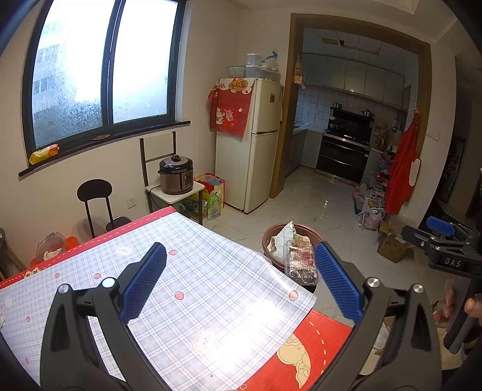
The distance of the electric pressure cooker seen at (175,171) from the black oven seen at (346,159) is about 2.885 m.
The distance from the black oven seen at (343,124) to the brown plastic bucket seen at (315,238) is 3.217 m.
